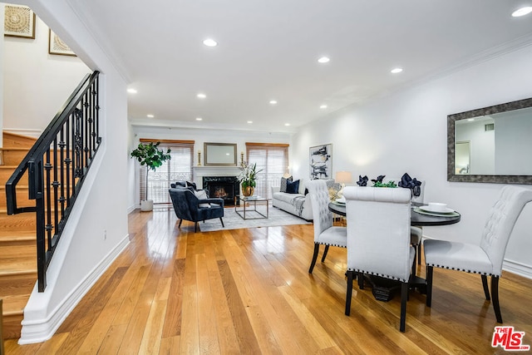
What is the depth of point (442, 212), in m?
2.15
